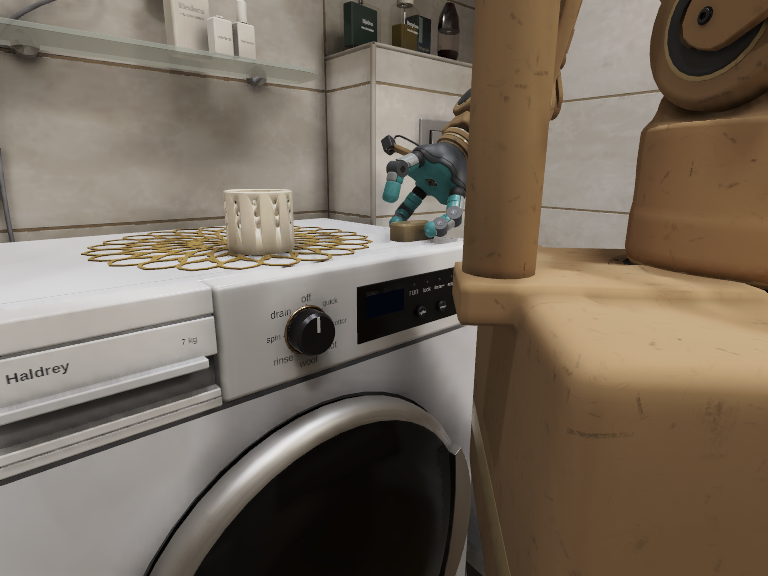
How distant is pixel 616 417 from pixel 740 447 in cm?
5.3

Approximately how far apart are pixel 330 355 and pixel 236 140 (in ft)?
1.791

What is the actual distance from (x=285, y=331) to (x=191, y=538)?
0.671 ft

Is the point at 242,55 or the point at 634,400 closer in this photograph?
the point at 634,400

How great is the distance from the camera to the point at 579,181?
1.079 m

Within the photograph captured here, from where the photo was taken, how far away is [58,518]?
1.175 feet

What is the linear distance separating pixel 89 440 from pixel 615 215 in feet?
3.448

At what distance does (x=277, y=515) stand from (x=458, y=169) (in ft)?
1.629

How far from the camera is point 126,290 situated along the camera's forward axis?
39.2 centimetres

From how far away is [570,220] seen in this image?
43.77 inches

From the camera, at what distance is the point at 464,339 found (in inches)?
26.55

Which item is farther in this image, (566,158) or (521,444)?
(566,158)

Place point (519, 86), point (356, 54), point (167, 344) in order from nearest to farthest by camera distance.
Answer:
point (519, 86) < point (167, 344) < point (356, 54)

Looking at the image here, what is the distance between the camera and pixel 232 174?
34.19 inches

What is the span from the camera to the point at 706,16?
298 millimetres

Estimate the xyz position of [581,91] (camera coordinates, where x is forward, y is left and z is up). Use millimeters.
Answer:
(1043, -454, 452)

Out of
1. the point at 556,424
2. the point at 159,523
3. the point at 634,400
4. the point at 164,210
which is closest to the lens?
the point at 634,400

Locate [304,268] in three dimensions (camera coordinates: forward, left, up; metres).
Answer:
(0.479, 0.084, 0.021)

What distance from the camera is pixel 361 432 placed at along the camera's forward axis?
20.32 inches

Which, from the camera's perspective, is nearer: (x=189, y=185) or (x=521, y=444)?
(x=521, y=444)

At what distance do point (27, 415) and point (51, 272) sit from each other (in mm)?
187

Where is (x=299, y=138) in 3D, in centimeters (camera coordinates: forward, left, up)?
(94.3, 17.6, 31.1)

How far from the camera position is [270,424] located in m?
0.474
